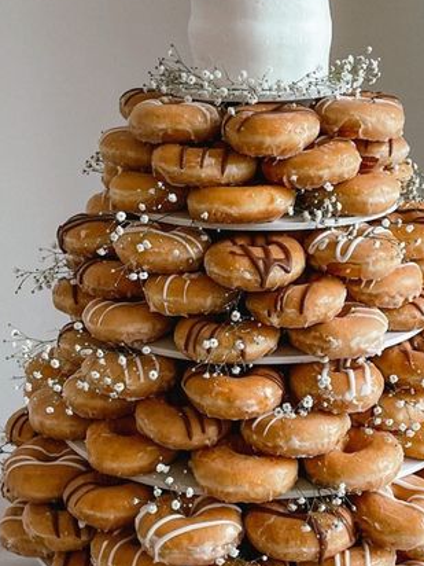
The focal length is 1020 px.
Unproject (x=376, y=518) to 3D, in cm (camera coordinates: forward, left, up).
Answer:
(109, -18, -25)

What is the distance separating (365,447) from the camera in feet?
3.65

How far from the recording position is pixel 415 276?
1.16m

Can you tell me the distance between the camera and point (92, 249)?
1.23 metres

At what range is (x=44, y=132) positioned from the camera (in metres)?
2.18

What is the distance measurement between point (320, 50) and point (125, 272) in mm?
353

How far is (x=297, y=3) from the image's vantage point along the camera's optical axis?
45.8 inches

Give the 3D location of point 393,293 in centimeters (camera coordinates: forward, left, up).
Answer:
(113, -20, -1)

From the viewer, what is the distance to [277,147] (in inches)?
42.7

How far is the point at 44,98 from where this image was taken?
2.16m

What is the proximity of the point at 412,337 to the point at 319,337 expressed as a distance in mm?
179

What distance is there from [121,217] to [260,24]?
0.89ft

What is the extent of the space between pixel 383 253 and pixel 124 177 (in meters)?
0.31

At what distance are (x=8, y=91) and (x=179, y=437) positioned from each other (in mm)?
1231

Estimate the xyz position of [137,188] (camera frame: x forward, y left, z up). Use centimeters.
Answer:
(116, 8, 11)

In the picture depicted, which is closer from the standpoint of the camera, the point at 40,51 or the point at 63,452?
the point at 63,452

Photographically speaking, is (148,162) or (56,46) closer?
(148,162)

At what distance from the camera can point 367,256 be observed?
1.09 m

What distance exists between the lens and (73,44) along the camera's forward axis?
2.17 metres

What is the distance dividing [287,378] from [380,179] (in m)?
0.25

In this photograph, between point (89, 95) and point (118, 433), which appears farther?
point (89, 95)
